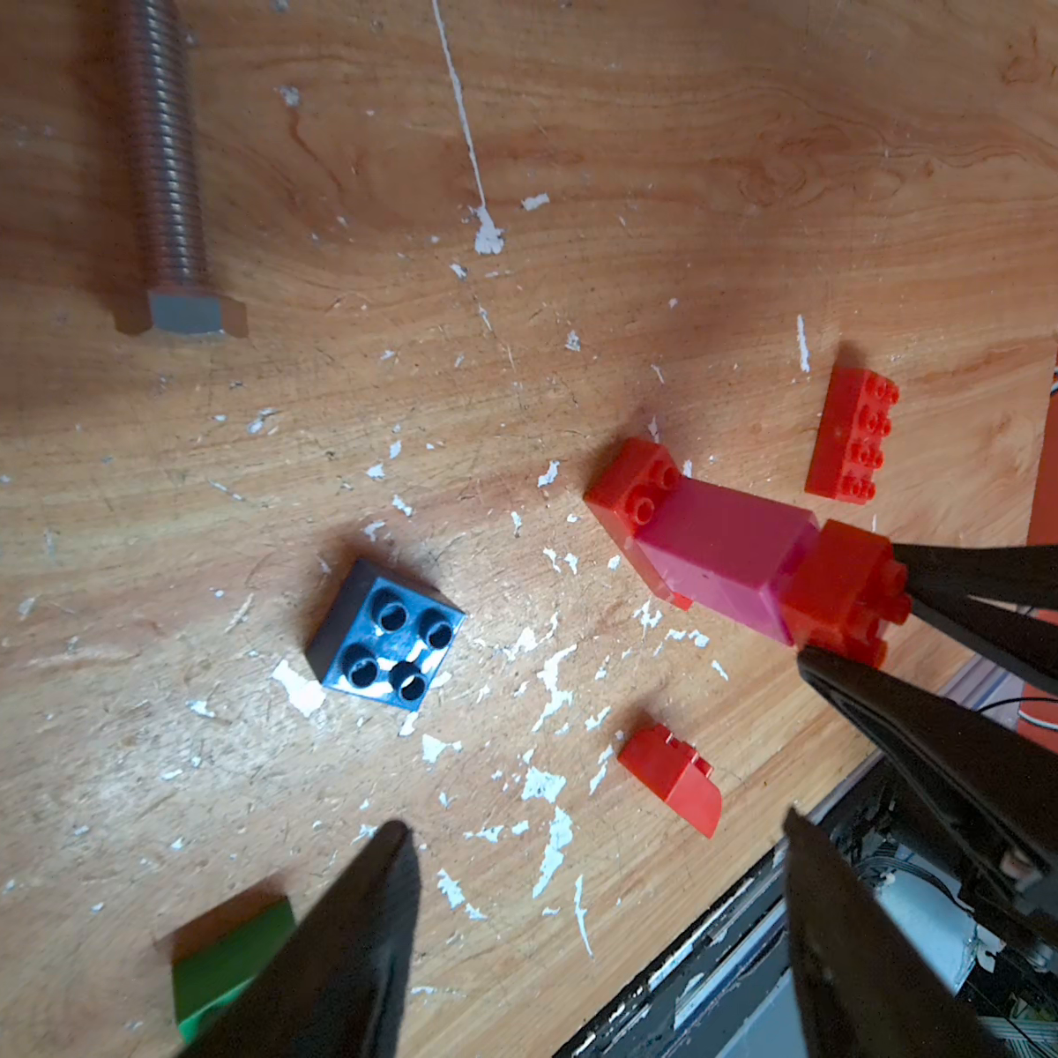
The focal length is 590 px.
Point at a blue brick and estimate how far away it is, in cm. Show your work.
Pixel: (378, 648)
Opposite edges: (328, 613), (438, 670)
Apparent span = √((438 − 328)² + (670 − 613)²) = 124 px
Physical span ≈ 3.5 cm
Distance from the camera = focal length × physical span ÷ apparent span = 590 × 3.5 ÷ 124 = 16.7 cm
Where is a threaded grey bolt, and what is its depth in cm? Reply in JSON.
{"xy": [189, 310], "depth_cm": 12.4}
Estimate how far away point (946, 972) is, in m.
0.52
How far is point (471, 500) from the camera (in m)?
0.20
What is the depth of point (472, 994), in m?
0.25
